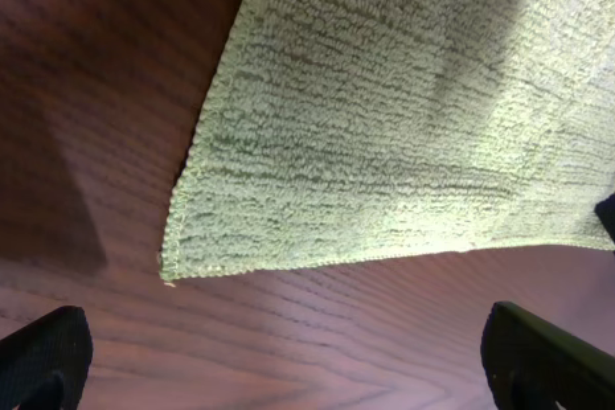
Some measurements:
Q1. In the eye-in-hand camera, how far vertically is the cloth at pixel <452, 91> from the gripper's approach line?
[a] down 3.4 centimeters [b] up 3.4 centimeters
A1. b

Q2. side-to-side offset of the cloth at pixel <452, 91> from fingertips
[a] left 5.8 centimeters [b] right 5.8 centimeters
A2. b

Q3. In the direction the gripper is pointing, how far off is the cloth at pixel <452, 91>?
[a] 19.2 centimeters [b] 11.3 centimeters [c] 32.6 centimeters [d] 6.7 centimeters
A3. d

